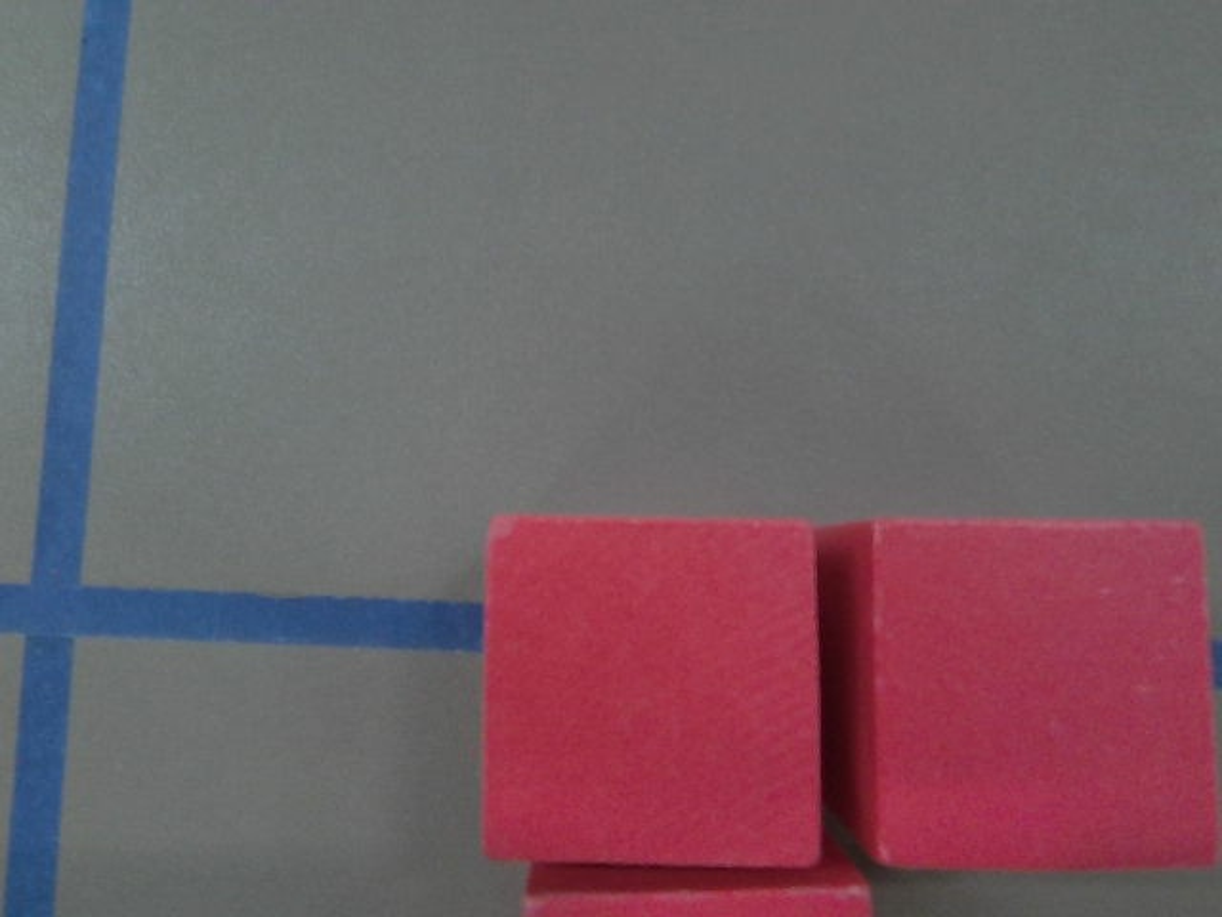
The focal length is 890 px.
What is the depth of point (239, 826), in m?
0.177
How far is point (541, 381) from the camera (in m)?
0.186
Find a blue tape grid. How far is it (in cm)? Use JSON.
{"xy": [58, 610], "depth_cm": 18.0}
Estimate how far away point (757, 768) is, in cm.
12.9
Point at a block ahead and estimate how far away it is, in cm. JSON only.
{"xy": [829, 889], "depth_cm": 12.7}
